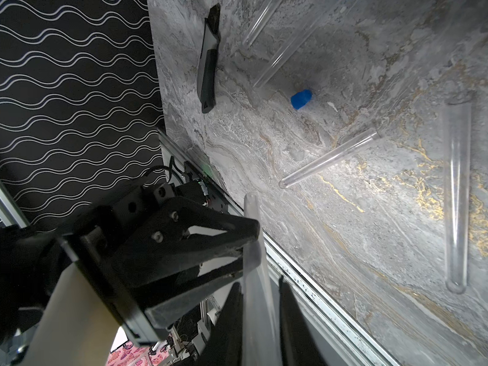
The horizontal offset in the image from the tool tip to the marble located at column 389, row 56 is 101 mm to the right.
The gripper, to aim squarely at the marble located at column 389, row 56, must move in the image up.
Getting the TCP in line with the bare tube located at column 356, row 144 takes 92 mm to the right and 24 mm up.
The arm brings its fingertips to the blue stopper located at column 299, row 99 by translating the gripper 37 mm to the right, 59 mm up and 183 mm forward.
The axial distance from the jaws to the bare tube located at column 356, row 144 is 142 mm.
